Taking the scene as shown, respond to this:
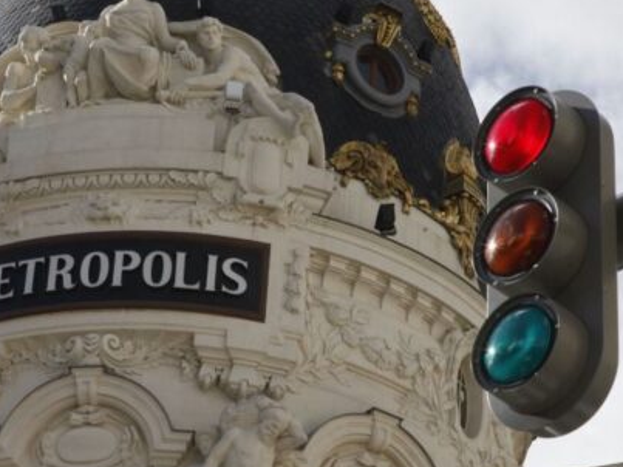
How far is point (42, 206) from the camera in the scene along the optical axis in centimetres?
2325

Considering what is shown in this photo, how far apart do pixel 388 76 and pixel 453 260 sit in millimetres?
2528

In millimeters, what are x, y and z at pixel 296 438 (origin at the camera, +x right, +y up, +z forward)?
(-159, -2112, 21657)

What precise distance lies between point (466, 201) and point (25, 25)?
5.75 metres

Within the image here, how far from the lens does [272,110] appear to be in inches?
923

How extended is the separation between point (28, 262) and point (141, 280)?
1386 millimetres

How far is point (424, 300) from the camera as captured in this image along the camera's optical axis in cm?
2378

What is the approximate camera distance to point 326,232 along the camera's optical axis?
76.6 ft

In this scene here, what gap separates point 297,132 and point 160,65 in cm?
174

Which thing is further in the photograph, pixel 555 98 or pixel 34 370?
pixel 34 370

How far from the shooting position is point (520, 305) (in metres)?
4.76

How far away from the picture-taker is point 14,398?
876 inches

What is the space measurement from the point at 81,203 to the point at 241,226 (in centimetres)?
178

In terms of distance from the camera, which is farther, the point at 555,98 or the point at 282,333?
the point at 282,333

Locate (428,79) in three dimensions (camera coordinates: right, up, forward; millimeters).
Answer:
(1458, 1908, 26096)

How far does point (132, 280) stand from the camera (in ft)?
73.6

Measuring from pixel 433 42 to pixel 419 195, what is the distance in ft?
9.31

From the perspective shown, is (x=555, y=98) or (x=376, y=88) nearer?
(x=555, y=98)

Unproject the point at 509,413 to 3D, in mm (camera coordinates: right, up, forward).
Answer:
(452, -411, 4799)

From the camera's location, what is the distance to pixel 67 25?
2478 centimetres

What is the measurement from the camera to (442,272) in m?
24.1
